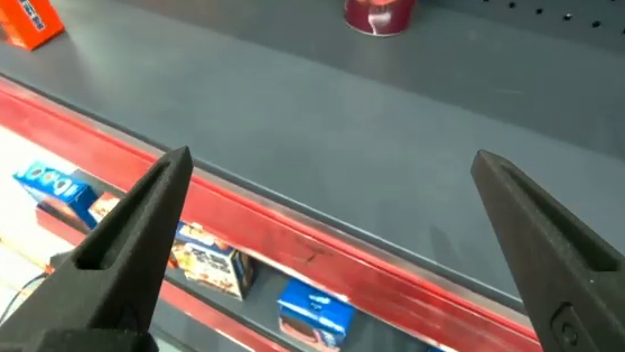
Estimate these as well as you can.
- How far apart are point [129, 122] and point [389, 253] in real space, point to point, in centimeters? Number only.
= 21.3
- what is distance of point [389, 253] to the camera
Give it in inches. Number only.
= 9.2
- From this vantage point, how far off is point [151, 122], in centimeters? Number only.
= 27.8
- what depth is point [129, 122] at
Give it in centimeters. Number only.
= 27.7
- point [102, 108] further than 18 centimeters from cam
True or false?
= true
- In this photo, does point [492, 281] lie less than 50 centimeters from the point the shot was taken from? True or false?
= true
